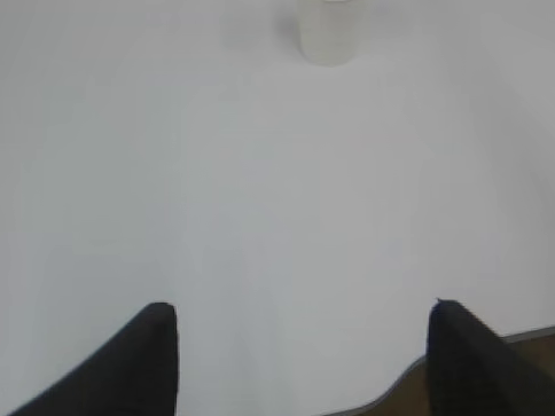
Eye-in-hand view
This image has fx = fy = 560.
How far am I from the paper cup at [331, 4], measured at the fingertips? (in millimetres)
404 mm

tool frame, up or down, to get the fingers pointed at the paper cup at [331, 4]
up

